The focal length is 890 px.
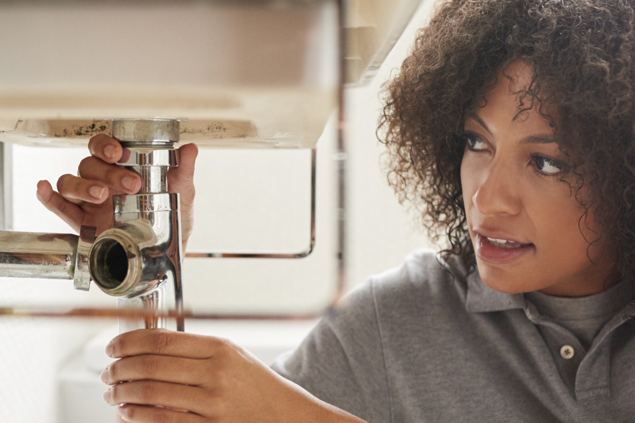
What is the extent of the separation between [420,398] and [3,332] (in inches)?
20.3

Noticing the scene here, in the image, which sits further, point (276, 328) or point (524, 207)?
point (276, 328)

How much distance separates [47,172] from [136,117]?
344 mm

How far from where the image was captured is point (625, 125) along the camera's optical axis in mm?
722

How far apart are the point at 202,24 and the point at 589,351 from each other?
53 centimetres

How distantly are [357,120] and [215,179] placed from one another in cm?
92

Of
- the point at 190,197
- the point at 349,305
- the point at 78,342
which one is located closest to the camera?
the point at 190,197

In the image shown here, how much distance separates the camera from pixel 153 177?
0.59 m

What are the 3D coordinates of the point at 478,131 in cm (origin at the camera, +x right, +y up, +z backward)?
(13, 6, -76)

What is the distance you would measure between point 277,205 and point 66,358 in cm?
49

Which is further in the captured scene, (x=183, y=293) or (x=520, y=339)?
(x=520, y=339)

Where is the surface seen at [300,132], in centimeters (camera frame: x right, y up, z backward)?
(-1, 5, -63)

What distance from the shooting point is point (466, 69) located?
0.79 meters

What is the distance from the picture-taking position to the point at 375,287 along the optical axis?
847 mm

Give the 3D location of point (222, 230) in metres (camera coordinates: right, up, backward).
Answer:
(-0.09, -0.02, -0.88)

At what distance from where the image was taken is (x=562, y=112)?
720mm

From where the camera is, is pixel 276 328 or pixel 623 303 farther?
pixel 276 328

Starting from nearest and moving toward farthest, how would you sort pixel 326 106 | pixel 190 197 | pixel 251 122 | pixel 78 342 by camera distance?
pixel 326 106
pixel 251 122
pixel 190 197
pixel 78 342

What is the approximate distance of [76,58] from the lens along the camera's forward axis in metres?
0.35

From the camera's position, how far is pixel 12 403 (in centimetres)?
106

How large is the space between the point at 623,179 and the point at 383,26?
0.32 m

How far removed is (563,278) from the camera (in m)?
0.79

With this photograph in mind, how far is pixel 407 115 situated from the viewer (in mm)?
900
